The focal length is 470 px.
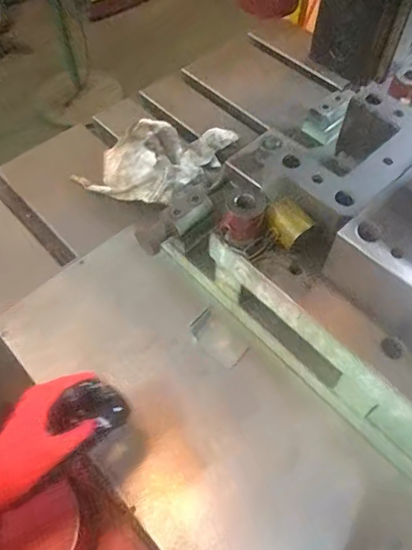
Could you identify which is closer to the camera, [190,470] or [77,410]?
[77,410]

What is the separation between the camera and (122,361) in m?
0.561

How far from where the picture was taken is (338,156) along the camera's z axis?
0.615 meters

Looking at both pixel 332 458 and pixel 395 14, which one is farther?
pixel 332 458

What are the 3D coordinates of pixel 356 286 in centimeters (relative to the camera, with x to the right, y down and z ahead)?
(14.5, 1.0, 44.9)

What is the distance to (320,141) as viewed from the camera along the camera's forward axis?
696mm

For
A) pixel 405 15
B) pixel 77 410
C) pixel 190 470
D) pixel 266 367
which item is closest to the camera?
pixel 405 15

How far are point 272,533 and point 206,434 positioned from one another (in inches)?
4.40

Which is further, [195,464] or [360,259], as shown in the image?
[195,464]

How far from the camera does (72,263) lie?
62.5 cm

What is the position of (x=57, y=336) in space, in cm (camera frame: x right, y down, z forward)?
(-17.7, 7.2, 57.4)

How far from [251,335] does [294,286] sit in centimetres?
12.4

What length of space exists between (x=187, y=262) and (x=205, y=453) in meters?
0.222

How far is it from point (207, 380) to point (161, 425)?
0.227ft

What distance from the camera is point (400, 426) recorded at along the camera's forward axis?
0.451 meters

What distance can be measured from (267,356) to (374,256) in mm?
211

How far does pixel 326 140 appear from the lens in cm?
69.0

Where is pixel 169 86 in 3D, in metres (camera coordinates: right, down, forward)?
(-0.064, -0.331, 0.800)

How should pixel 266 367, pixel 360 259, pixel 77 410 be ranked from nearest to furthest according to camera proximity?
pixel 77 410
pixel 360 259
pixel 266 367

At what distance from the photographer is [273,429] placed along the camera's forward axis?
0.530 metres

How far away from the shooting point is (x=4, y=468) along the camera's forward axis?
1.235 feet

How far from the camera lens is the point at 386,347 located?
0.432m

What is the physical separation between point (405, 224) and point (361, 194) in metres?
0.061
